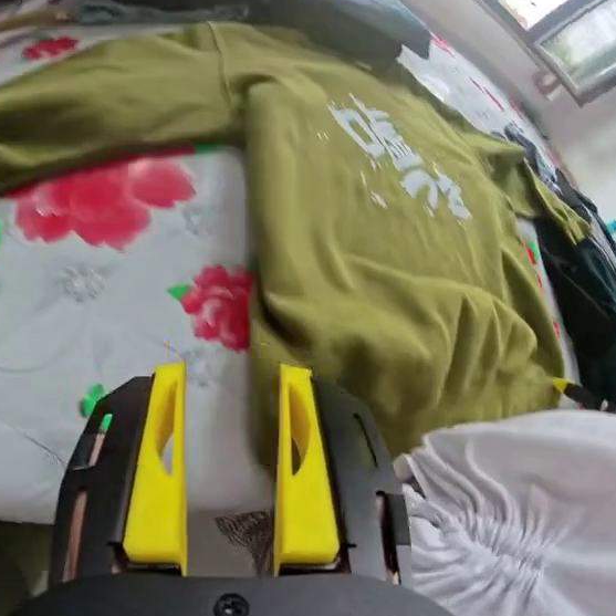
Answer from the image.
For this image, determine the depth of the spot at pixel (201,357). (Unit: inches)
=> 10.9
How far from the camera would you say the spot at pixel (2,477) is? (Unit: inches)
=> 5.8
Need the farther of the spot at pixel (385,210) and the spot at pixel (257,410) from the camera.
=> spot at pixel (385,210)
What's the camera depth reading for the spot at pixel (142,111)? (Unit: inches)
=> 12.0
